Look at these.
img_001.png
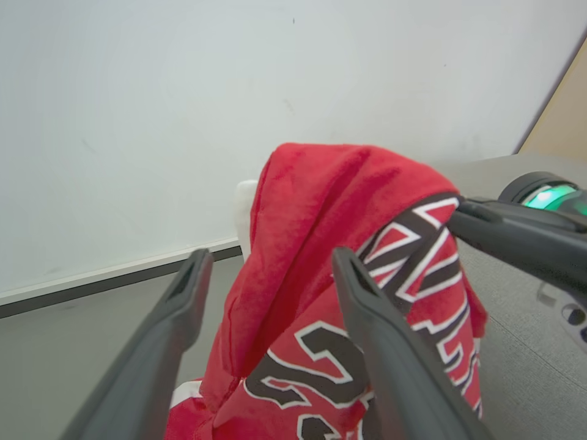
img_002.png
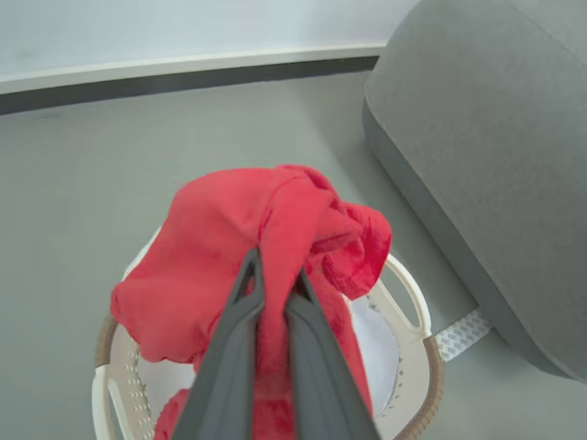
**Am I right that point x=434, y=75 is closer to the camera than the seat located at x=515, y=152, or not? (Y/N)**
N

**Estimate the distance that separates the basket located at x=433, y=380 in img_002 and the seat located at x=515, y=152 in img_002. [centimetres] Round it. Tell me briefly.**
Close to 28 cm.

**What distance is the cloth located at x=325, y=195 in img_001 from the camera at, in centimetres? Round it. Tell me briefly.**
It's about 12 cm away.

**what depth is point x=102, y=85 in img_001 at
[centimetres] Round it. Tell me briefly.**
I'd estimate 48 cm.

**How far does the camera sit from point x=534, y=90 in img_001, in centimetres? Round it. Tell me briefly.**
About 136 cm from the camera.

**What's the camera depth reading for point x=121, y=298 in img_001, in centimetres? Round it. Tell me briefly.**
I'd say 69 cm.

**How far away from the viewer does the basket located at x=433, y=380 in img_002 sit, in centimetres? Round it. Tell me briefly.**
The camera is 29 cm from the basket located at x=433, y=380 in img_002.

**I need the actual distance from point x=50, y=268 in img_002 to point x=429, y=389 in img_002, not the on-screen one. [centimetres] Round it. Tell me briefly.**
About 49 cm apart.

